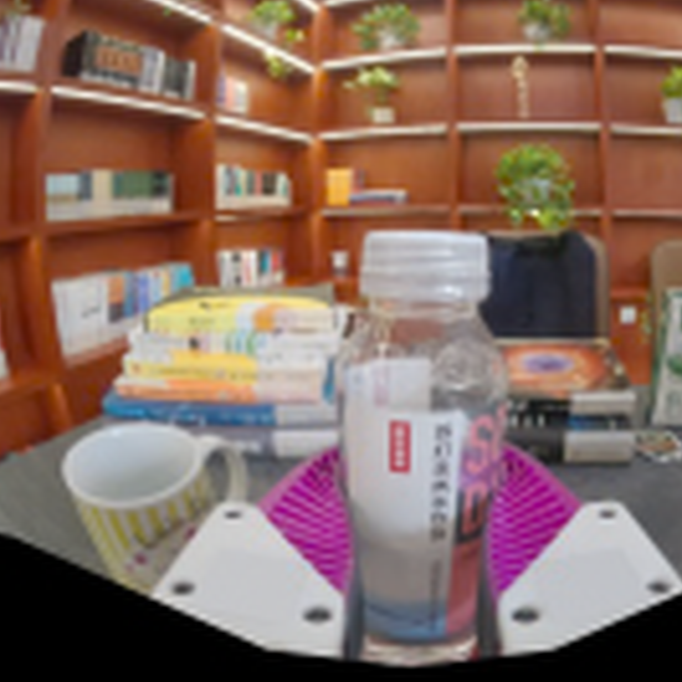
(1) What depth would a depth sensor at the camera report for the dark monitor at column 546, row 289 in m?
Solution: 0.87 m
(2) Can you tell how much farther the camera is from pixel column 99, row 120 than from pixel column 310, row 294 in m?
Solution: 0.91 m
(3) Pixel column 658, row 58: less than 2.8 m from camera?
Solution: yes
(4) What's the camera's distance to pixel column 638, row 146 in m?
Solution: 1.79 m
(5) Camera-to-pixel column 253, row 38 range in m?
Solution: 1.76 m
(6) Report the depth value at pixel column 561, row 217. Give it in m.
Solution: 1.83 m
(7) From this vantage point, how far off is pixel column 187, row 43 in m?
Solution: 1.61 m
